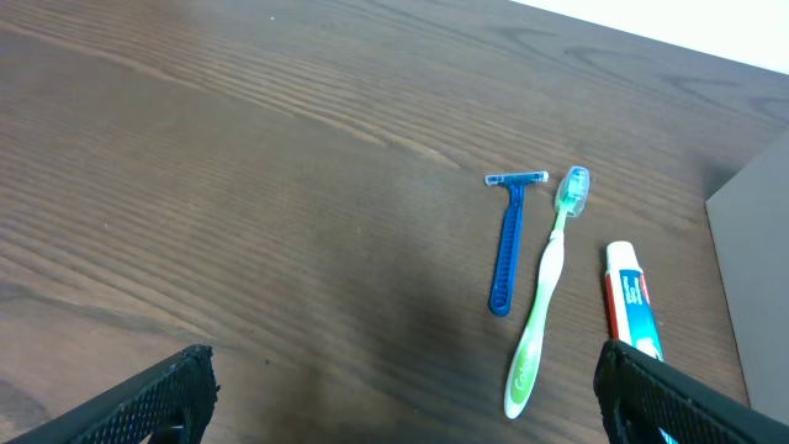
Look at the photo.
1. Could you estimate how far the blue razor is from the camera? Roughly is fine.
12 in.
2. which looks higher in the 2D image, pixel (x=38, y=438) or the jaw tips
The jaw tips.
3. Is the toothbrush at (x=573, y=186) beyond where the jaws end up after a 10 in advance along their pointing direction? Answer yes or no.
No.
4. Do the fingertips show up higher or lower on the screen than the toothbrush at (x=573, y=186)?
Lower.
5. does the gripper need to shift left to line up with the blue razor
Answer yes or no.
No.
